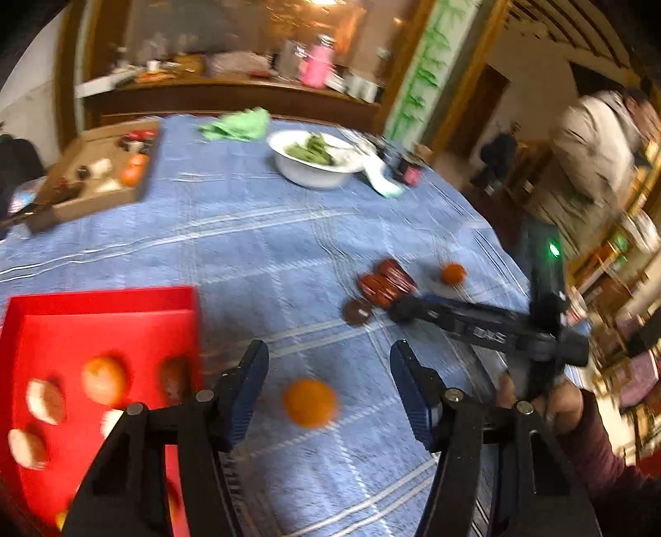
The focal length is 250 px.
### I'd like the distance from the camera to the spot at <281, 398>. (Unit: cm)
17.3 cm

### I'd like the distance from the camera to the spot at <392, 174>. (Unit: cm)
48.9 cm

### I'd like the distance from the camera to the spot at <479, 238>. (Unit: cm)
39.9 cm

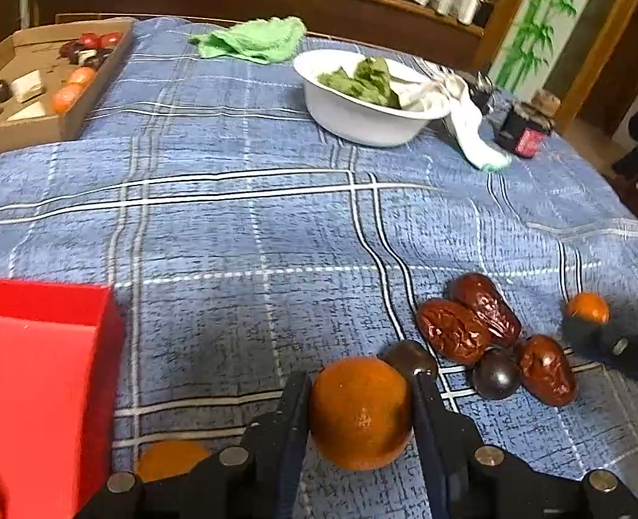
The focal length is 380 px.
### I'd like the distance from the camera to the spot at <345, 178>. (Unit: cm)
26.5 cm

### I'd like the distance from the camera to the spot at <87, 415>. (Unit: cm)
11.2 cm

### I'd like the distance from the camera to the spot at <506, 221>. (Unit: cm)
25.5 cm

